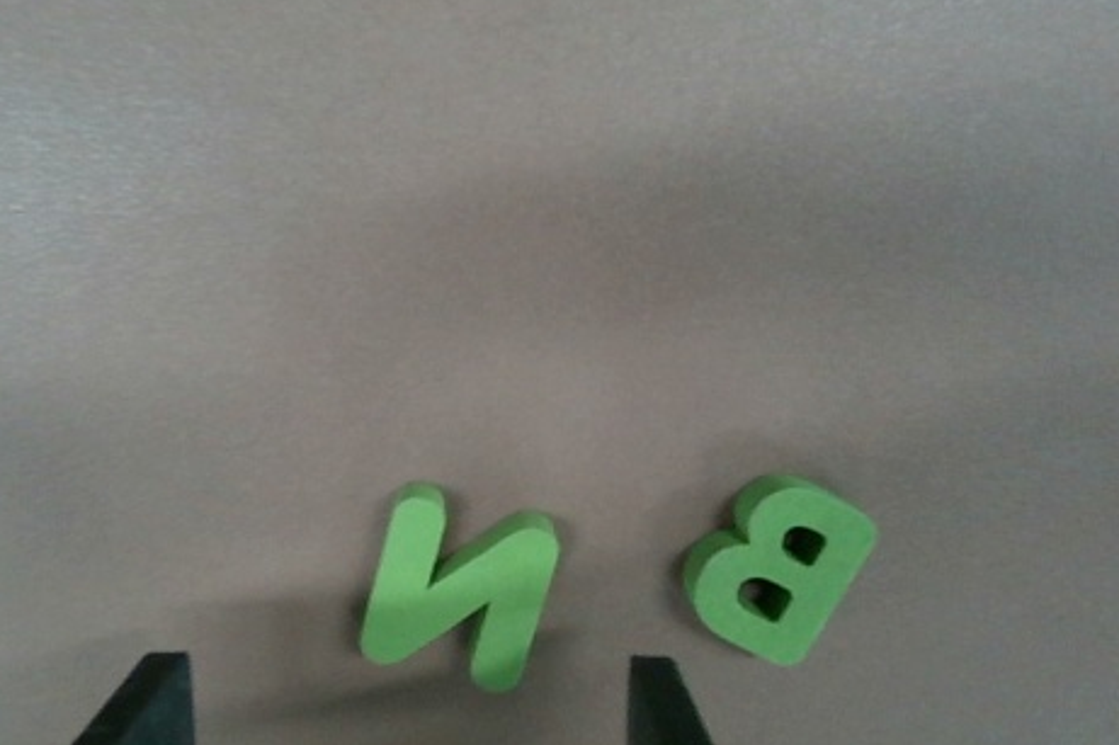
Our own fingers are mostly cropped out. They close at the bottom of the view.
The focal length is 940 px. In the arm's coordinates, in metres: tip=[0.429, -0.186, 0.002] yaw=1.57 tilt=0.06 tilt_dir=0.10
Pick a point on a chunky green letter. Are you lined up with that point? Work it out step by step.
Chunky green letter: pixel (493, 578)
Spot straight below the gripper: (411, 687)
Offset right in the image: about 0.016 m
Offset up in the image: about 0.025 m
Image right, in the arm's axes = (cos(yaw), sin(yaw)) = (cos(1.57), sin(1.57)) = (0.001, 1.000)
Image up, in the arm's axes = (-sin(yaw), cos(yaw)) = (-1.000, 0.001)
Move = offset right * image right + offset up * image up = 0.016 * (0.001, 1.000) + 0.025 * (-1.000, 0.001) = (-0.025, 0.016) m
Goal = tip + move = (0.429, -0.186) + (-0.025, 0.016) = (0.404, -0.170) m
Distance to move = sqrt((-0.025)^2 + 0.016^2) = 0.030 m
Lined up (within 0.02 m)? 0.030 >= 0.02, so no
